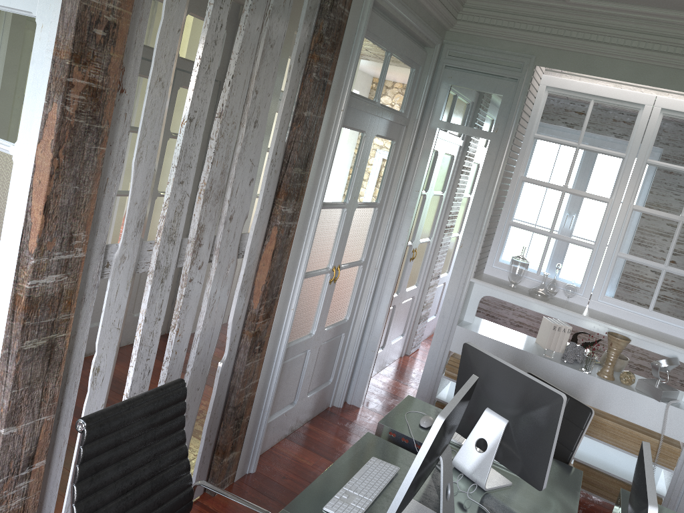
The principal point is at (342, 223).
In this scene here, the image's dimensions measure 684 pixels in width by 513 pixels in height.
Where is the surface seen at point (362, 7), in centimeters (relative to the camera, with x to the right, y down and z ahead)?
(10, -106, 289)

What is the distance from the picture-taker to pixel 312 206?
9.97 feet

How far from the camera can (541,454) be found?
2251 millimetres

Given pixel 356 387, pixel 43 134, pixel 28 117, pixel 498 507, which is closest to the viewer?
pixel 43 134

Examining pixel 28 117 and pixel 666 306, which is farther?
pixel 666 306

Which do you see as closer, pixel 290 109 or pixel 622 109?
pixel 290 109

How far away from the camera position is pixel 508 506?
2.25 meters

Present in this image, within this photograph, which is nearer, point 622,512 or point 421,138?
point 622,512

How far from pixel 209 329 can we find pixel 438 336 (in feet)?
6.60

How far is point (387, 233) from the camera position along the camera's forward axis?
4139 millimetres

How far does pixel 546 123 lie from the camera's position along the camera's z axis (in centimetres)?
413

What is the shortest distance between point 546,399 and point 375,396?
2619 mm

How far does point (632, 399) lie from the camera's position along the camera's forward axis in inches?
143

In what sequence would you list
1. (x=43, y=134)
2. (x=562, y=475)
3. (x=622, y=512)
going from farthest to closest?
(x=562, y=475) → (x=622, y=512) → (x=43, y=134)

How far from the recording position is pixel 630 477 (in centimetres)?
371

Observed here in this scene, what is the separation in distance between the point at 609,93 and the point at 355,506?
3171mm

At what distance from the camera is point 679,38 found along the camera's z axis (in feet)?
11.1

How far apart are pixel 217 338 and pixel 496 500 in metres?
1.34

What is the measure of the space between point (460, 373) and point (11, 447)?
5.54 ft

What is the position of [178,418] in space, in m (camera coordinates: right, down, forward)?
(-0.54, 0.65, 1.96)

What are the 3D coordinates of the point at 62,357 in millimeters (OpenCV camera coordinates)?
(-869, 417, 1839)

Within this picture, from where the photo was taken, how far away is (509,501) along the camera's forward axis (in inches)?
89.9

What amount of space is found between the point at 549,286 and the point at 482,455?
191 cm
